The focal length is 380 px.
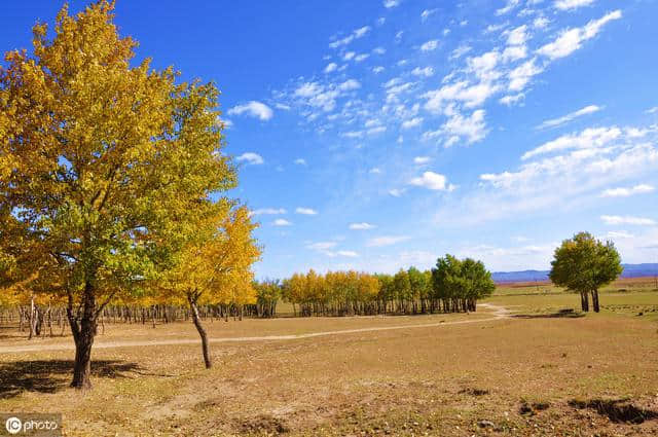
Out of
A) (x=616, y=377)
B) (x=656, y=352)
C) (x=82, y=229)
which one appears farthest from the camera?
(x=656, y=352)

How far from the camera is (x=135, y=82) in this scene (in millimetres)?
16656

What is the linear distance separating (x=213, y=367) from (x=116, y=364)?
633 cm

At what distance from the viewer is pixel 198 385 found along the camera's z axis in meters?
20.8

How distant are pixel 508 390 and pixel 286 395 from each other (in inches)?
387

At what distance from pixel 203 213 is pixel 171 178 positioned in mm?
4222

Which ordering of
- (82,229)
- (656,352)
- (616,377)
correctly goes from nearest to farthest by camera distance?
(82,229)
(616,377)
(656,352)

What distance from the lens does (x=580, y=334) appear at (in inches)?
1478

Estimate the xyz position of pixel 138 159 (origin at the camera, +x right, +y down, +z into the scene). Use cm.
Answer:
(-831, -255, 1641)

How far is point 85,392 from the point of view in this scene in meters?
17.2

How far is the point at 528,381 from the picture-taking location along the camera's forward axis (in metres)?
17.7

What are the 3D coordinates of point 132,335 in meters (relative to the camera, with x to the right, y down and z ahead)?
(-27.52, 16.38, 52.62)

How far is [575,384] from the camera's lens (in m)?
16.6

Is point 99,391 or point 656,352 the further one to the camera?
point 656,352

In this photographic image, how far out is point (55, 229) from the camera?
1322 cm

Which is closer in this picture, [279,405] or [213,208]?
[279,405]

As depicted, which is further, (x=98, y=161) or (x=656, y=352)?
(x=656, y=352)

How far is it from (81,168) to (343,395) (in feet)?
48.2

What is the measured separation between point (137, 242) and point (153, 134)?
475 cm

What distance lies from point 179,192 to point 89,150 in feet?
12.8

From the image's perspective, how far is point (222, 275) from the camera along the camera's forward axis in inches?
990

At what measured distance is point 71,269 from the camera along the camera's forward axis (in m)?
15.0

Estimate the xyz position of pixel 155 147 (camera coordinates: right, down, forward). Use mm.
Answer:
(-8089, -3312, 17578)
